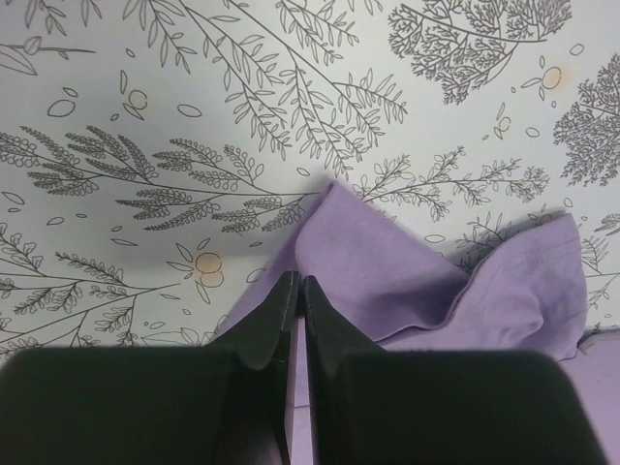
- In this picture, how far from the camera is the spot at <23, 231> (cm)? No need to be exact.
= 13
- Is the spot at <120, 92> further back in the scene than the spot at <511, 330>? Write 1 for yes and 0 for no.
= 0
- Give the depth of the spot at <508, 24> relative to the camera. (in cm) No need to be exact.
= 14
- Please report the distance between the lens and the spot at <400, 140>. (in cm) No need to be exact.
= 15
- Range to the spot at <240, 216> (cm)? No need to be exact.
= 15
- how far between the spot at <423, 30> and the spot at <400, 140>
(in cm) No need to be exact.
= 4
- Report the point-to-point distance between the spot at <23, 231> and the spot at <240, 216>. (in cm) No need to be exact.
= 8
